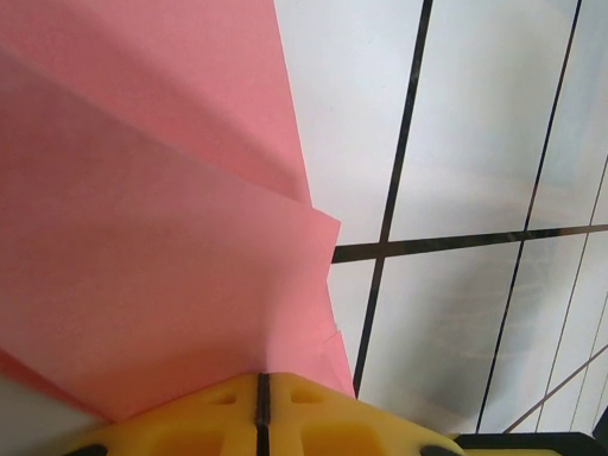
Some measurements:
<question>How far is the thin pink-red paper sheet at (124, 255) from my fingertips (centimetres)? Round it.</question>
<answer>About 4 cm from the thin pink-red paper sheet at (124, 255).</answer>
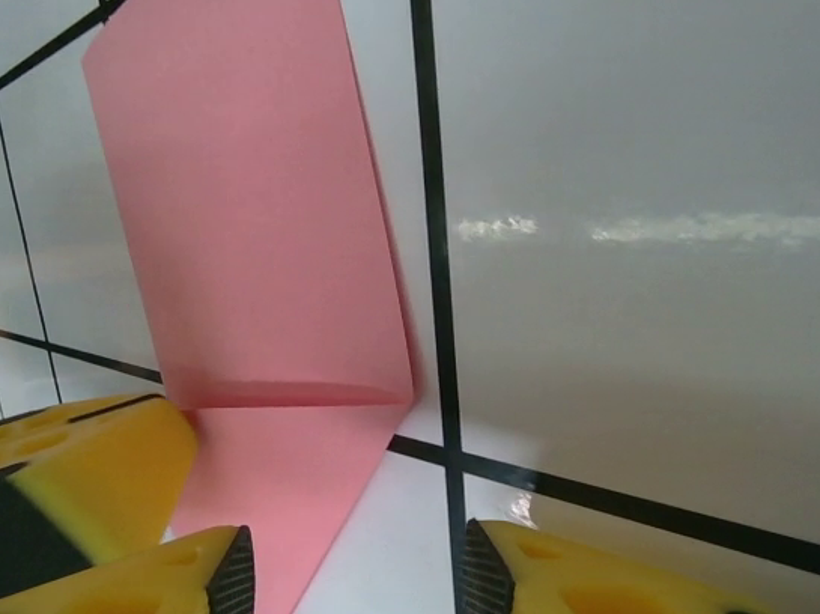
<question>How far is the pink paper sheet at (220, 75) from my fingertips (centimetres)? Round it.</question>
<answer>About 10 cm from the pink paper sheet.</answer>
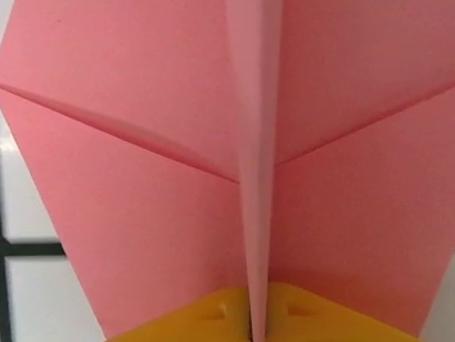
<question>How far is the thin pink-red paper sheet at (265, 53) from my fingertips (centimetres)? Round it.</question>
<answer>About 5 cm from the thin pink-red paper sheet.</answer>
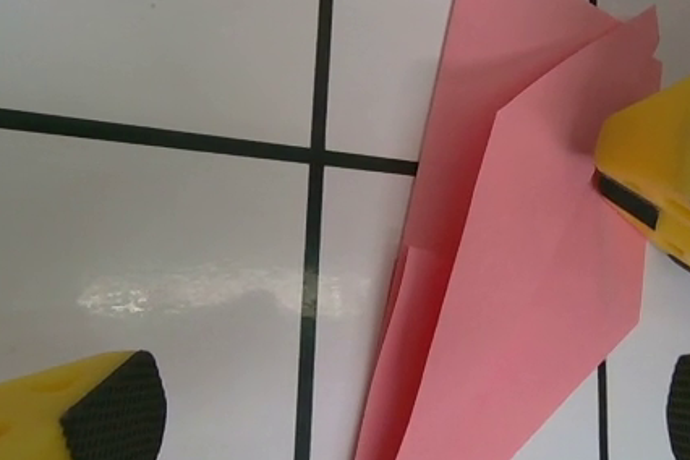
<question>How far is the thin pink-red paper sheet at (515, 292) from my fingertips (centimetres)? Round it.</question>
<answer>About 10 cm from the thin pink-red paper sheet.</answer>
